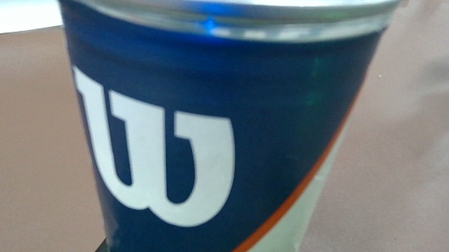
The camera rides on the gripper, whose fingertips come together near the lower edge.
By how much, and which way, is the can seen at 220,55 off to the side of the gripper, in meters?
right by 0.011 meters
